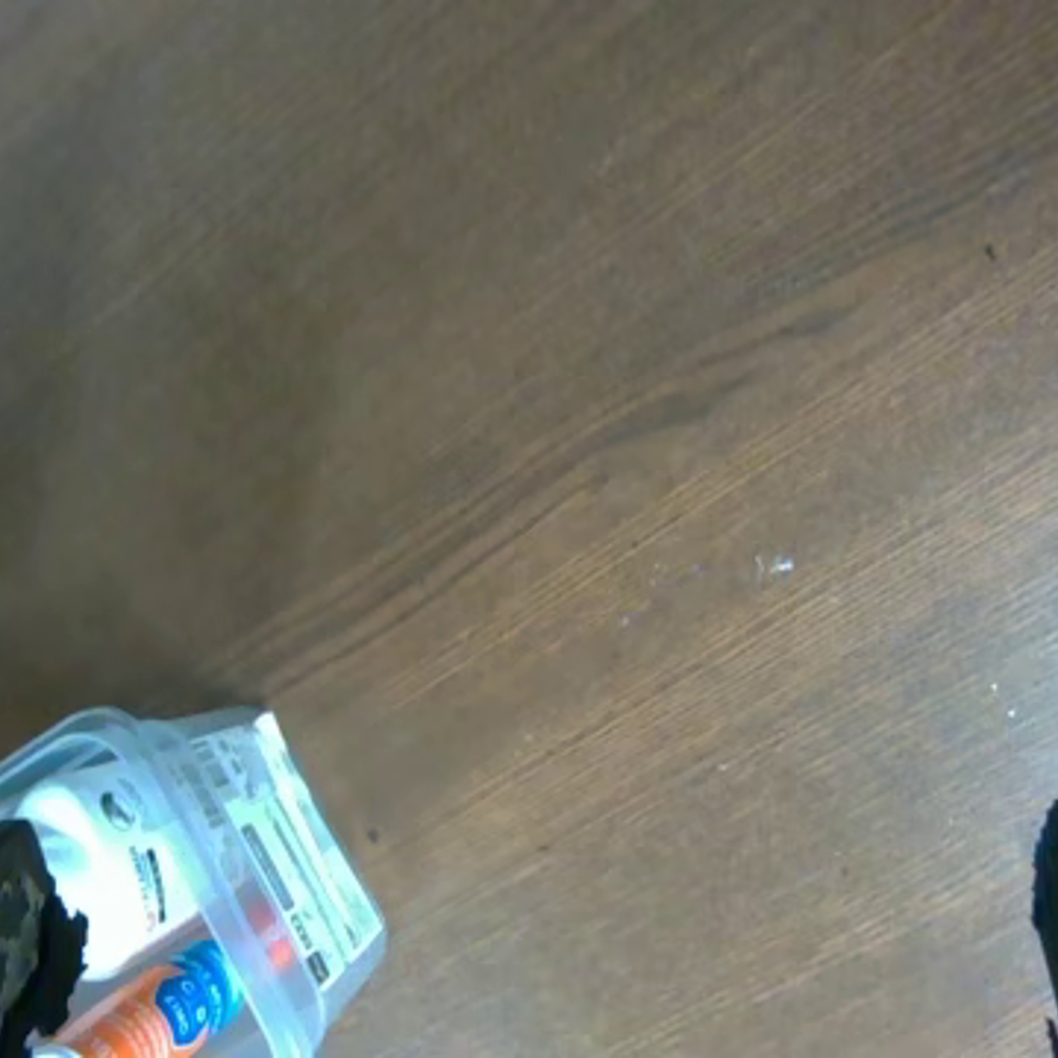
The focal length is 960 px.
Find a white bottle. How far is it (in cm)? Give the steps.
Pixel: (113, 862)
Endpoints: (72, 774), (146, 947)
Apparent size = √((146 - 72)² + (947 - 774)²) = 188 px
Real size ≈ 5.7 cm
Depth = focal length × real size / apparent size = 960 × 5.7 / 188 = 29.1 cm
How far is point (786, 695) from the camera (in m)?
0.328
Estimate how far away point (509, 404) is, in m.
0.356
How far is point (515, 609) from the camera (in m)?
0.354
